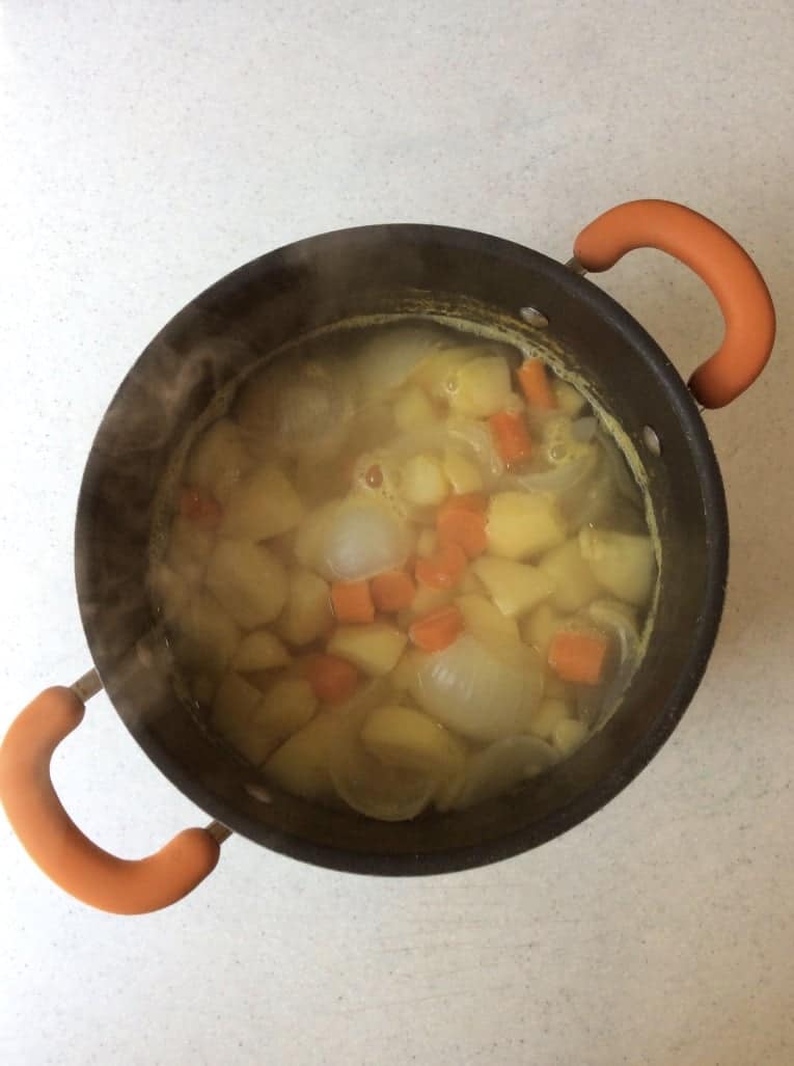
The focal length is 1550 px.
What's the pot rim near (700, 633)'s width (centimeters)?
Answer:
23.9 cm
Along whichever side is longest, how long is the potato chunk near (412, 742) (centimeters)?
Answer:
4.5 cm
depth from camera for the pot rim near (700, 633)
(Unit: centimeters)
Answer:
56.9 cm
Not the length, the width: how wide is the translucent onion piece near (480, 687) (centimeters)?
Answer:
5.2 cm
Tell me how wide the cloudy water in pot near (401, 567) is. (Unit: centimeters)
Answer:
21.3 cm
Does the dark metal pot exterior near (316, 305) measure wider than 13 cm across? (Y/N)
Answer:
Y
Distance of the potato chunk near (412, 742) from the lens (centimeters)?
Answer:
65.2 cm
